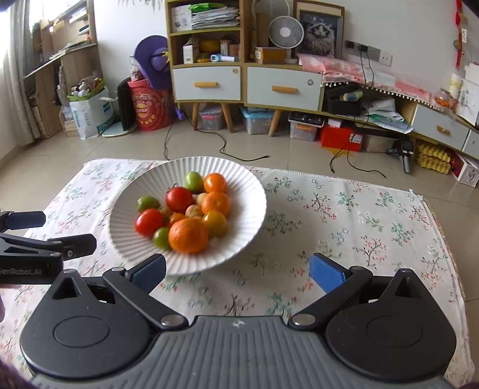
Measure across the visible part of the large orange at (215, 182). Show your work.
Physical size: about 3.3 cm
Edge pixels: (203, 183), (226, 182)
Size in the image = sqrt((226 - 203)^2 + (183 - 182)^2) = 23 px
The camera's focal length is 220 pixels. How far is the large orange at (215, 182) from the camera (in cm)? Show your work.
Distance from the camera = focal length * physical size / size in the image = 220 * 3.3 / 23 = 31.6 cm
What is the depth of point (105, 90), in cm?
123.2
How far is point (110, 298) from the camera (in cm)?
7.3
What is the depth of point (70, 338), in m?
0.037
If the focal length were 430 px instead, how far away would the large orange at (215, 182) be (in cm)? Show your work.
Distance from the camera = focal length * physical size / size in the image = 430 * 3.3 / 23 = 61.7 cm
